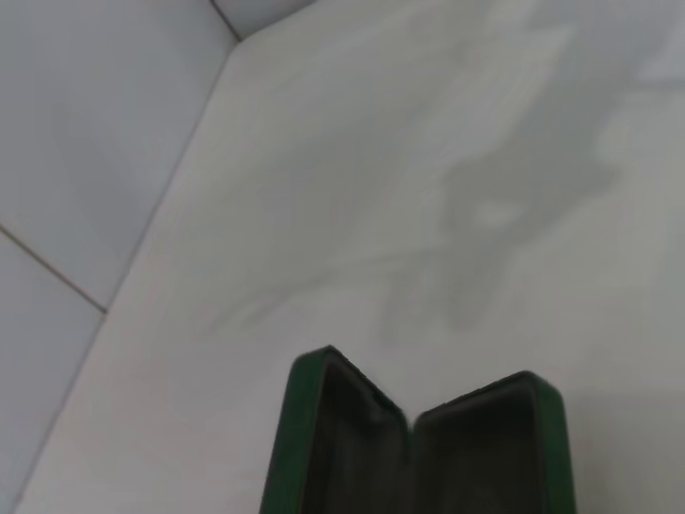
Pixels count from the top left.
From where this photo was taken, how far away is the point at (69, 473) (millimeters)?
The camera is 403mm from the point at (69, 473).

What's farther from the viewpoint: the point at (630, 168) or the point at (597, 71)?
The point at (597, 71), I'd say.

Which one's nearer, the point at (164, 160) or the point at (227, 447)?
Going with the point at (227, 447).

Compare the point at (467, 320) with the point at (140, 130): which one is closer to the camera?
Looks like the point at (467, 320).

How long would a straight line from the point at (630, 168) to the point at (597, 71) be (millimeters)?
~91mm

